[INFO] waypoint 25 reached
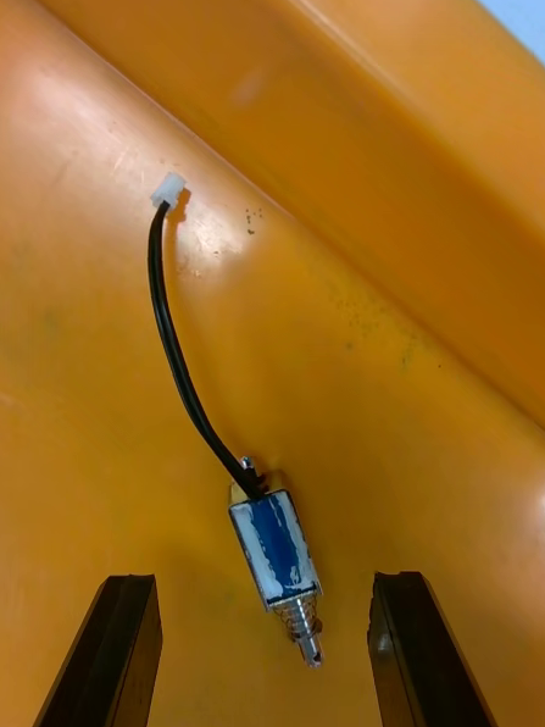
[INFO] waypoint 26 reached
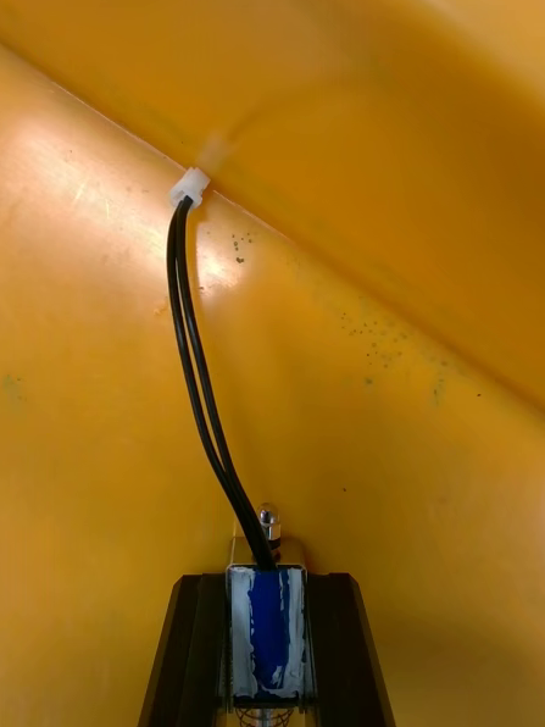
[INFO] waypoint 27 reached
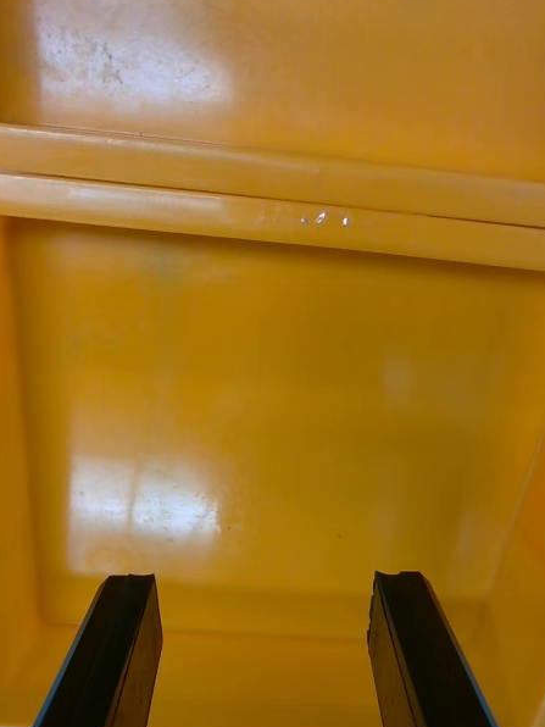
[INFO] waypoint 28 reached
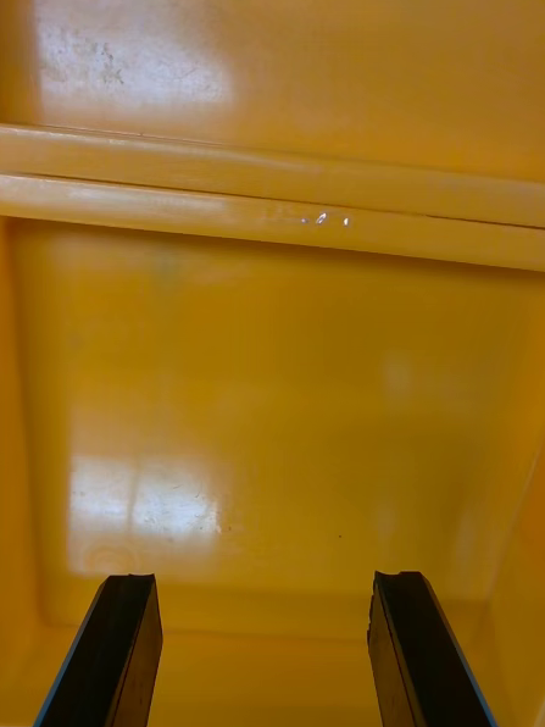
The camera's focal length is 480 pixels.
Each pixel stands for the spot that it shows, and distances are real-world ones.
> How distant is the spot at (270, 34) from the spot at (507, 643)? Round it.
about 0.37 m
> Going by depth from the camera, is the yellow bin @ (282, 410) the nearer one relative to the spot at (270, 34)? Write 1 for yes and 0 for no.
0
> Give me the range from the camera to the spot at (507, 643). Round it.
about 0.31 m
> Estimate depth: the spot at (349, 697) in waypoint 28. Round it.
about 0.31 m
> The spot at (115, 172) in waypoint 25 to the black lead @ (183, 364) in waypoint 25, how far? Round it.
about 0.05 m
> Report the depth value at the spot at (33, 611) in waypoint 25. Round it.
about 0.13 m
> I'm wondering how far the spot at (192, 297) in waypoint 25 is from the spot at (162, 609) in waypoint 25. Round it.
about 0.09 m
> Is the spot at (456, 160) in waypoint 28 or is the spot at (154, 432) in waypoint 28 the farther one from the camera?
the spot at (154, 432) in waypoint 28
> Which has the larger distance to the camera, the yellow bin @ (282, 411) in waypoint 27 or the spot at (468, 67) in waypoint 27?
the yellow bin @ (282, 411) in waypoint 27
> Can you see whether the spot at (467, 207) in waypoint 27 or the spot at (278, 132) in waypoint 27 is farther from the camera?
the spot at (278, 132) in waypoint 27
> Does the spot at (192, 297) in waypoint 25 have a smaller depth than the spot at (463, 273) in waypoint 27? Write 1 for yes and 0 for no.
1
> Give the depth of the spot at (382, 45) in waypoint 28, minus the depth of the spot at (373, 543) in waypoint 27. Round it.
-0.09 m
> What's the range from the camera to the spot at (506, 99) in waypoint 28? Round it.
about 0.22 m
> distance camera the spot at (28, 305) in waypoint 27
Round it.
about 0.25 m
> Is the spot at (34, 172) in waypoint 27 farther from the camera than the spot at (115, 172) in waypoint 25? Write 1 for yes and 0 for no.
1
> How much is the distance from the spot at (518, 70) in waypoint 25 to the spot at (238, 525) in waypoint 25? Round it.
about 0.10 m
